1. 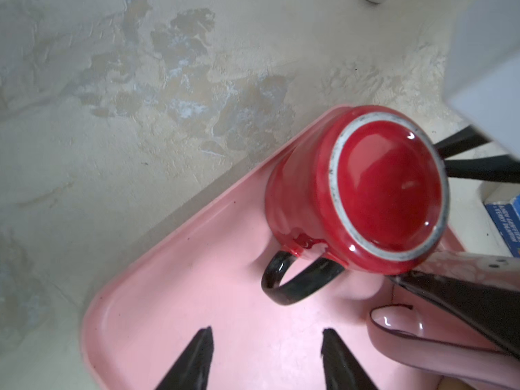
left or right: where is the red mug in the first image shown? Right.
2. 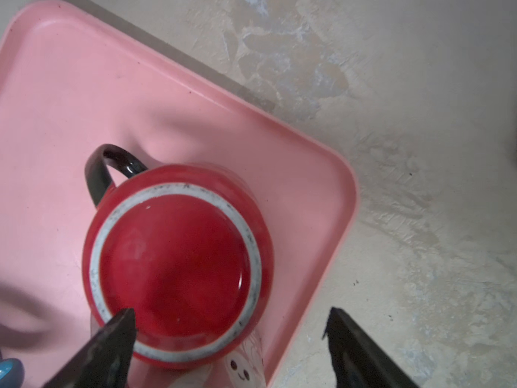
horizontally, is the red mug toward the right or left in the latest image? Left.
